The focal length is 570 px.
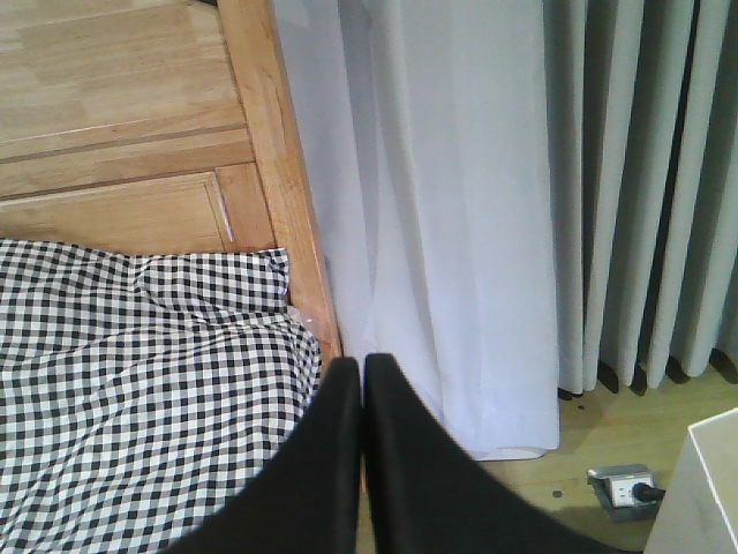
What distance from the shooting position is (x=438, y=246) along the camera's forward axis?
3.196ft

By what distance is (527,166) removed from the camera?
95.0 centimetres

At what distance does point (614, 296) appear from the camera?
124.3cm

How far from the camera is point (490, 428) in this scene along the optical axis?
1.139 meters

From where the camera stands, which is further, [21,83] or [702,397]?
[702,397]

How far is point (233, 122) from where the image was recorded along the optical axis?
2.721 feet

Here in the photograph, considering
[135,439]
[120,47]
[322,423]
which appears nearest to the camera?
[322,423]

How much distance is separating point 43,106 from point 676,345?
1334mm

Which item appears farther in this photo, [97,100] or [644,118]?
[644,118]

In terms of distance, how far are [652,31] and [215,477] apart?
0.966m

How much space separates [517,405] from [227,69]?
2.638 ft

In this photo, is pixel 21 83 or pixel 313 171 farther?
pixel 313 171

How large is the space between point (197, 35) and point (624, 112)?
724 millimetres

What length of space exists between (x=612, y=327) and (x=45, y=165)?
45.09 inches

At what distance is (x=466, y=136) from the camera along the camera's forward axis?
941 millimetres

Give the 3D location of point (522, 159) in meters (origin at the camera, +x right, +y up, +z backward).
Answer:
(0.272, 0.150, -0.946)

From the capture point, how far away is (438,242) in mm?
972

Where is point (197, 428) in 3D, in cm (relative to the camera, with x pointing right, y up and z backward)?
(-19.6, -21.9, -71.3)

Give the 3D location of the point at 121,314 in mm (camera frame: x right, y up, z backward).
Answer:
(-329, -88, -808)

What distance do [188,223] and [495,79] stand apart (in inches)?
20.52

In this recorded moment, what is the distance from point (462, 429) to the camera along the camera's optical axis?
111.3cm

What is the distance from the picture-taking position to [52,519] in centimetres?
68.0

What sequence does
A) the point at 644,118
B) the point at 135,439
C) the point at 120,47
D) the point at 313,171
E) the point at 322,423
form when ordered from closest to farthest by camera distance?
the point at 322,423, the point at 135,439, the point at 120,47, the point at 313,171, the point at 644,118
